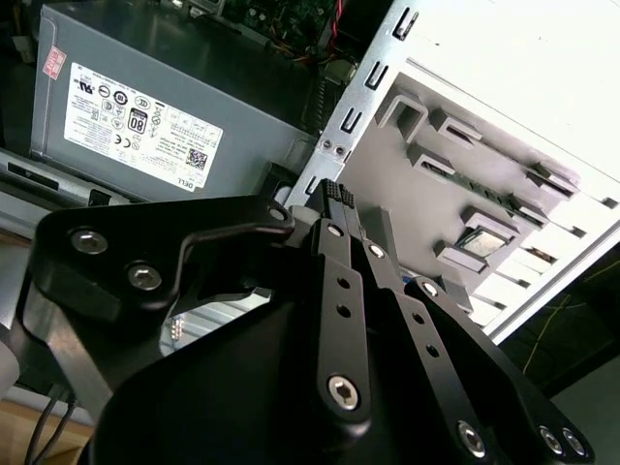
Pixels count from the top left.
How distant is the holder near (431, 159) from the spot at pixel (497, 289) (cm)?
20.4 centimeters
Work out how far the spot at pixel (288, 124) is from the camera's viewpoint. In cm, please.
19.3 centimeters
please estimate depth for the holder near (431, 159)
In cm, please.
33.3 centimeters
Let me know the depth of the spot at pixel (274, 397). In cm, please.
6.7 centimeters
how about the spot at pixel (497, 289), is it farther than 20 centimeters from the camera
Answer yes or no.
yes
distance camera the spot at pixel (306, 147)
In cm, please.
19.7 centimeters
